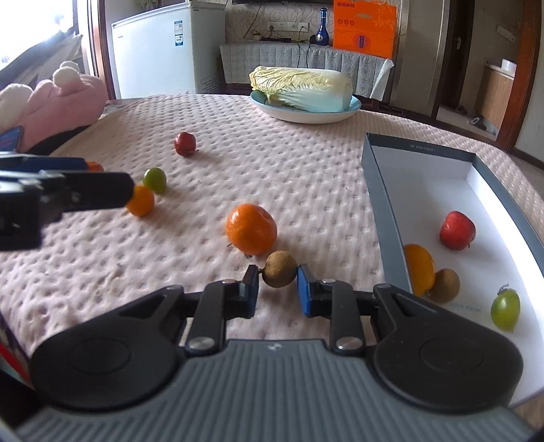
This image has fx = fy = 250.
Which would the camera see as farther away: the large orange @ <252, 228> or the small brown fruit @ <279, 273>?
large orange

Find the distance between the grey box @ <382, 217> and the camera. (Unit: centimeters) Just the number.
19.8

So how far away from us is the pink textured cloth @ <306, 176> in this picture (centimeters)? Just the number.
28.1

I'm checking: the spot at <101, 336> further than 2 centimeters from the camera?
Yes.

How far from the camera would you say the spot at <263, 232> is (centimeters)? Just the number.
18.0

